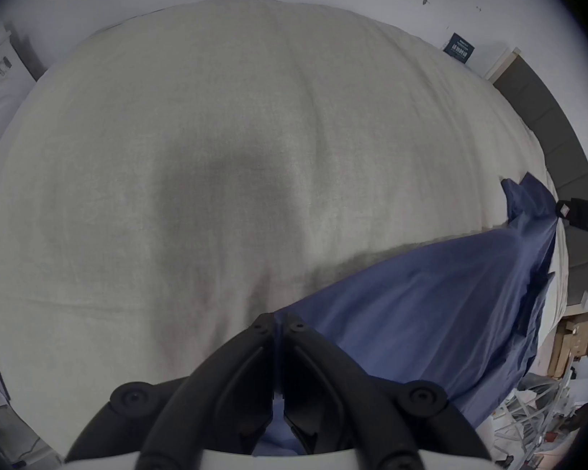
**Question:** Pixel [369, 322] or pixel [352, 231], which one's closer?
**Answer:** Pixel [369, 322].

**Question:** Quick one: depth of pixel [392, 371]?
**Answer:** 6 inches.

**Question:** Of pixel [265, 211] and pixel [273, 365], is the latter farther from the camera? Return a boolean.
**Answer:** False

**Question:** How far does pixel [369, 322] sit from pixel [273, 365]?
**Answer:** 3 inches.

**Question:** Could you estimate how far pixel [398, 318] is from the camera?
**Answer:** 6 inches.

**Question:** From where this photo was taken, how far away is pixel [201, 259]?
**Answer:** 5 inches.

